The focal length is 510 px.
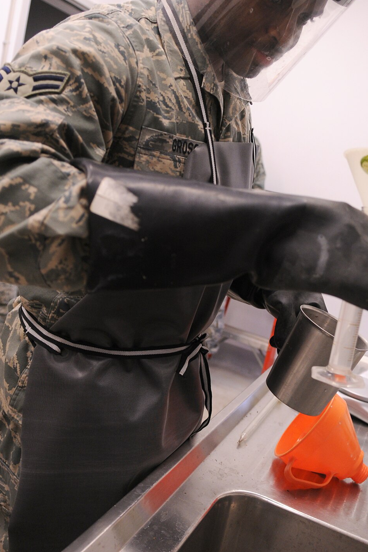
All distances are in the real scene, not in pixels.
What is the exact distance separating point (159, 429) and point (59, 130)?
2.04 feet

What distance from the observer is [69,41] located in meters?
0.79

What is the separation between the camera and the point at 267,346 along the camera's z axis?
12.7 ft

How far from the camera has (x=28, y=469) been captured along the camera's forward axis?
1011mm

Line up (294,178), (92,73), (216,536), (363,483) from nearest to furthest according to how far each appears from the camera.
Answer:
(92,73)
(216,536)
(363,483)
(294,178)

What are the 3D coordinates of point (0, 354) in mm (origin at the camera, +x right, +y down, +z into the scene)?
(-412, 176, 1164)

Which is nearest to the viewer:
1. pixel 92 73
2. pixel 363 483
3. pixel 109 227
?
pixel 109 227

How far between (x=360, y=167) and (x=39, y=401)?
0.76 meters

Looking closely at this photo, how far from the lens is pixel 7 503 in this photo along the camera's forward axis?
44.7 inches

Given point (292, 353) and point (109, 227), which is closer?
point (109, 227)

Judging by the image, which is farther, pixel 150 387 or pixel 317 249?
pixel 150 387

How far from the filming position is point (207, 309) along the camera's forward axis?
1061 mm

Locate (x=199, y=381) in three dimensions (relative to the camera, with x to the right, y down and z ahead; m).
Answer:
(0.03, 0.24, 1.16)

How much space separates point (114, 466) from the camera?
103 centimetres

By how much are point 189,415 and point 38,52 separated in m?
0.78

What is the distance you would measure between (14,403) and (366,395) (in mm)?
1048

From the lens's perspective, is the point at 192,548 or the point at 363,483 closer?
the point at 192,548

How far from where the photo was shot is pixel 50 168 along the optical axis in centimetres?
65

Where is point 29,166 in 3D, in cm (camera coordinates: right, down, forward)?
(-20, -14, 65)

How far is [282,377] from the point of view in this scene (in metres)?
1.04

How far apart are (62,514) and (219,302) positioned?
1.76ft

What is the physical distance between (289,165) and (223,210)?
12.1 feet

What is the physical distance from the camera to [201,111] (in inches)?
40.5
